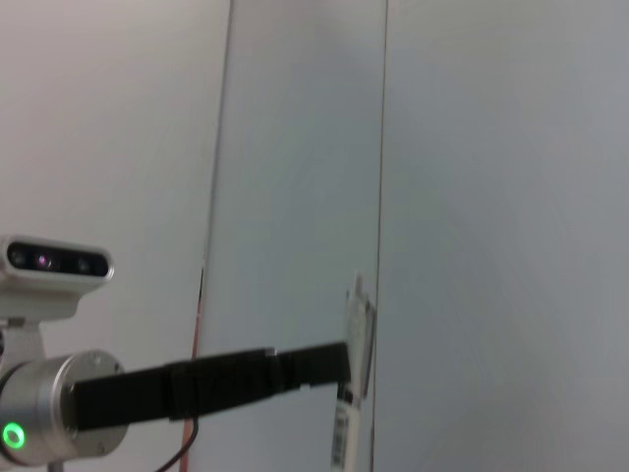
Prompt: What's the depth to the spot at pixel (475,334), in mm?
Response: I'd estimate 560 millimeters.

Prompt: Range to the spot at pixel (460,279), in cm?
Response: Approximately 58.2 centimeters.

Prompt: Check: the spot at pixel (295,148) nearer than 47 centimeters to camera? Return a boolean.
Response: False

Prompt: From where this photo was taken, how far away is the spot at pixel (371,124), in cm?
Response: 71.7 centimeters, roughly.

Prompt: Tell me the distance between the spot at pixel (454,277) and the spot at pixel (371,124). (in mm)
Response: Looks like 229 millimeters.

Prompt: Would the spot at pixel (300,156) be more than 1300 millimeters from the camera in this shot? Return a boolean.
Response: False

